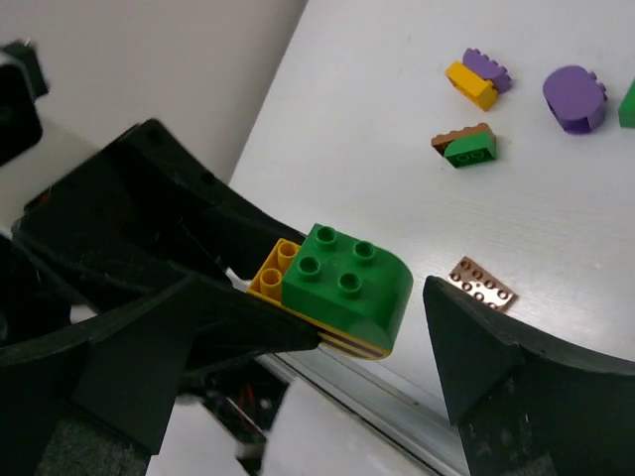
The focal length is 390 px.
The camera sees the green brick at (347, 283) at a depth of 147mm.
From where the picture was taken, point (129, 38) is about 652mm away.
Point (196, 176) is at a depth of 192mm.
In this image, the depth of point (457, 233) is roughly 428mm.
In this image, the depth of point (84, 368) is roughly 79mm.
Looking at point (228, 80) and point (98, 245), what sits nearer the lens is point (98, 245).
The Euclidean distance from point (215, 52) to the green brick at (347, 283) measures 746mm.
